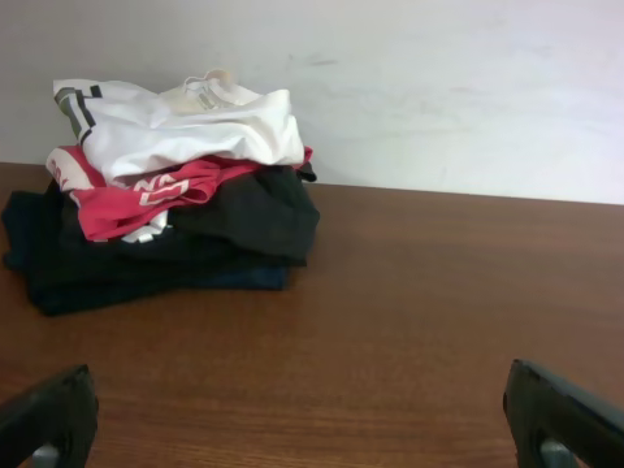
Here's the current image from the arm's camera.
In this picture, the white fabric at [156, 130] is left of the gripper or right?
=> Left.
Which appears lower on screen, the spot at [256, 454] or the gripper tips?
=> The spot at [256, 454].
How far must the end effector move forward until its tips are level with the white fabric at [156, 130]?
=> 30.8 centimeters.
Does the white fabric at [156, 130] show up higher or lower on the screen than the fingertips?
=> Higher.
